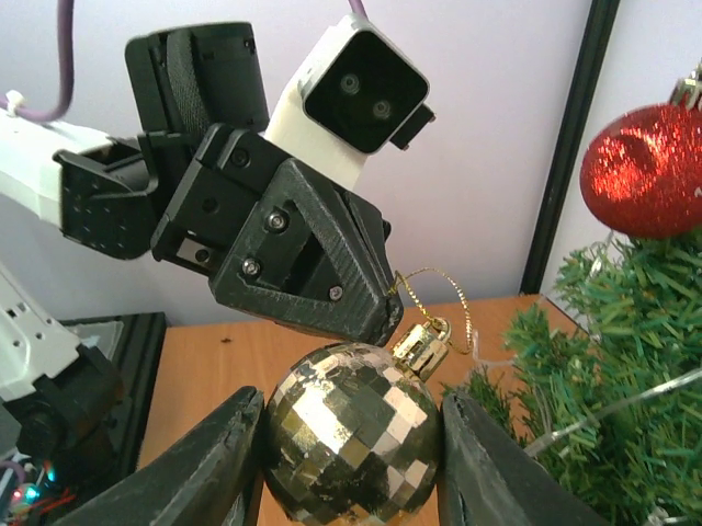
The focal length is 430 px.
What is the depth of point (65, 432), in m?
0.392
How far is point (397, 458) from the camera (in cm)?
7.5
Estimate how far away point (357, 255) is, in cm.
14.0
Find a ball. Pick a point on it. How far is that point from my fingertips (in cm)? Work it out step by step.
Where the fingertips would meet: at (357, 407), depth ≈ 9.6 cm
Ball: at (352, 455), depth ≈ 7.3 cm
Forward = object depth − fingertip depth = 7.3 − 9.6 = -2.3 cm
Right of the fingertips ≈ -0.1 cm
Down from the fingertips ≈ 0.1 cm
Distance = √(forward² + right² + down²) = √((-2.3)² + (-0.1)² + 0.1²) = 2.3 cm
